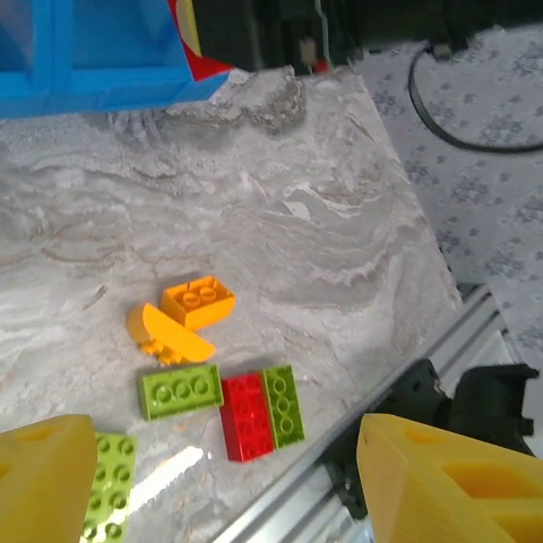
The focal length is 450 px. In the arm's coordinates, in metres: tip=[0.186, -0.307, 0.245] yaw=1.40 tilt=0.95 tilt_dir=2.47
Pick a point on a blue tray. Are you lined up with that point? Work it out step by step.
Blue tray: pixel (48, 57)
Going straight down, the gripper lands at: (20, 434)
Offset right in the picture ≈ -0.032 m, after correcting for the viewing angle (in raw pixels, the point is right of the landing spot)
Offset up in the picture ≈ 0.213 m
Picture right, in the arm's axes = (cos(yaw), sin(yaw)) = (cos(1.40), sin(1.40)) = (0.170, 0.985)
Picture up, in the arm's axes = (-sin(yaw), cos(yaw)) = (-0.985, 0.170)
Move = offset right × picture right + offset up × picture up = -0.032 × (0.170, 0.985) + 0.213 × (-0.985, 0.170) = (-0.215, 0.005) m
New position = tip + move = (0.186, -0.307) + (-0.215, 0.005) = (-0.029, -0.302) m
Length of the move = √((-0.215)² + 0.005²) = 0.215 m
Lined up (within 0.02 m)? 0.215 ≥ 0.02, so no
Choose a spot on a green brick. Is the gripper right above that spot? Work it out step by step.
Green brick: pixel (190, 389)
Going straight down, the gripper lands at: (20, 434)
Offset right in the picture ≈ 0.111 m
Offset up in the picture ≈ 0.032 m
Picture right, in the arm's axes = (cos(yaw), sin(yaw)) = (cos(1.40), sin(1.40)) = (0.170, 0.985)
Picture up, in the arm's axes = (-sin(yaw), cos(yaw)) = (-0.985, 0.170)
Move = offset right × picture right + offset up × picture up = 0.111 × (0.170, 0.985) + 0.032 × (-0.985, 0.170) = (-0.013, 0.115) m
New position = tip + move = (0.186, -0.307) + (-0.013, 0.115) = (0.173, -0.192) m
Length of the move = √((-0.013)² + 0.115²) = 0.116 m
Lined up (within 0.02 m)? 0.116 ≥ 0.02, so no
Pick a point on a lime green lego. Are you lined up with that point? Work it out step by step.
Lime green lego: pixel (108, 509)
Going straight down, the gripper lands at: (20, 434)
Offset right in the picture ≈ 0.053 m
Offset up in the picture ≈ -0.044 m
Picture right, in the arm's axes = (cos(yaw), sin(yaw)) = (cos(1.40), sin(1.40)) = (0.170, 0.985)
Picture up, in the arm's axes = (-sin(yaw), cos(yaw)) = (-0.985, 0.170)
Move = offset right × picture right + offset up × picture up = 0.053 × (0.170, 0.985) + (-0.044) × (-0.985, 0.170) = (0.052, 0.045) m
New position = tip + move = (0.186, -0.307) + (0.052, 0.045) = (0.238, -0.262) m
Length of the move = √(0.052² + 0.045²) = 0.069 m
Lined up (within 0.02 m)? 0.069 ≥ 0.02, so no
